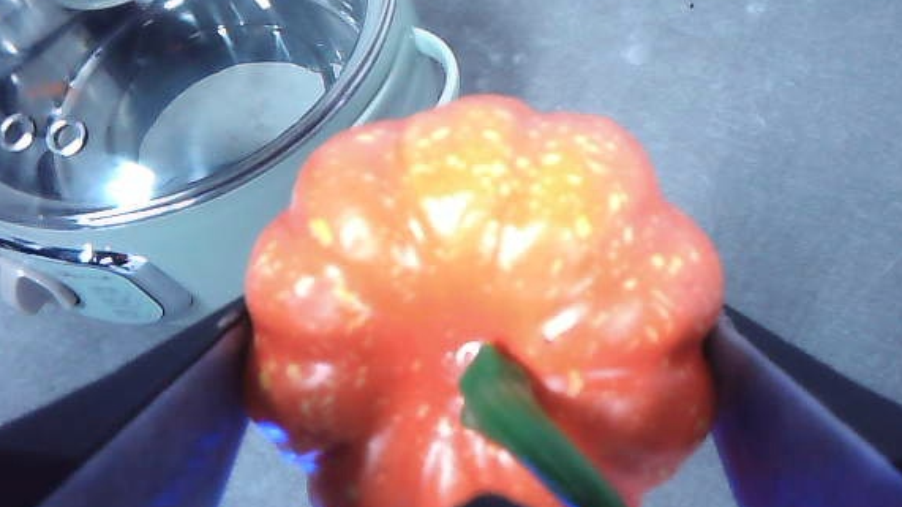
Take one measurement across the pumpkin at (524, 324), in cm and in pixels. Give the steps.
Real span: about 6.5 cm
Opposite edges: (252, 315), (705, 331)
Span in the image = sqrt((705 - 252)^2 + (331 - 315)^2) = 453 px
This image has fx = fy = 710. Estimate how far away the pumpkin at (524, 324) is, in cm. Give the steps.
Depth = focal length * real span / span in the image = 710 * 6.5 / 453 = 10.2 cm
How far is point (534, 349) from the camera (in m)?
0.10
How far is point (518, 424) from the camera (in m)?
0.08
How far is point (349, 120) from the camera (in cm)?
31.1
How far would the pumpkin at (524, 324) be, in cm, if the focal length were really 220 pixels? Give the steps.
Depth = focal length * real span / span in the image = 220 * 6.5 / 453 = 3.2 cm
